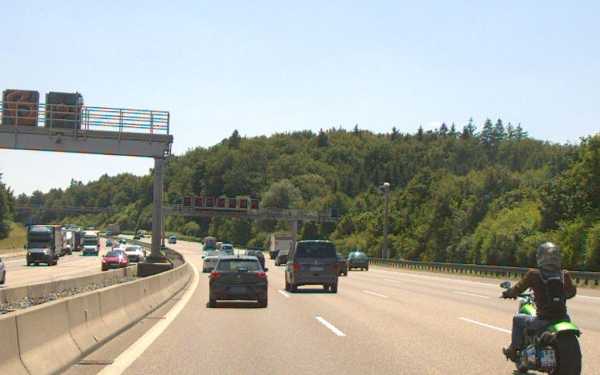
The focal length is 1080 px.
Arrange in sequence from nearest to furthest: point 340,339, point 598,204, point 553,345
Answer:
point 553,345
point 340,339
point 598,204

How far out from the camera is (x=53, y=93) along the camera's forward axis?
4827 centimetres

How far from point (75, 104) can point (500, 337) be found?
3224 centimetres

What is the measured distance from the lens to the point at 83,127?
48.2m

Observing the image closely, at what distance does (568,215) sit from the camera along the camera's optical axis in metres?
77.1

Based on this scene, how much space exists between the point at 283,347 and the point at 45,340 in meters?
5.11

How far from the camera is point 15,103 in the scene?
48.0 metres

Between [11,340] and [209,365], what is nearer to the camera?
[11,340]

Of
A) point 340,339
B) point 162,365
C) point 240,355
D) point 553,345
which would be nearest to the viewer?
point 553,345

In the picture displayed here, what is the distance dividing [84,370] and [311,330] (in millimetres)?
8110

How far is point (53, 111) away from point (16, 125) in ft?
6.36

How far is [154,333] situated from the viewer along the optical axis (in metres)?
20.3

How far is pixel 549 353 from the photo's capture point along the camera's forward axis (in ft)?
40.0

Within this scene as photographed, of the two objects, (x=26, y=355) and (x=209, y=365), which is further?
(x=209, y=365)

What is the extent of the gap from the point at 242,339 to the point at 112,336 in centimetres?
229

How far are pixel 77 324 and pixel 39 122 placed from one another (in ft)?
110

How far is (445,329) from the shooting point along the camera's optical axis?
2206 centimetres

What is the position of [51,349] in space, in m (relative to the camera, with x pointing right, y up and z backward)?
(-3.13, -1.96, -13.44)

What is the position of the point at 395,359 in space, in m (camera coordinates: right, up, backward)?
(1.39, -2.41, -15.75)

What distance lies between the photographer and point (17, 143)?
47.1 meters

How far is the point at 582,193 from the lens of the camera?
76.5 metres

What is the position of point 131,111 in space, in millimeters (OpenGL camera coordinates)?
(-7406, 3192, -47444)
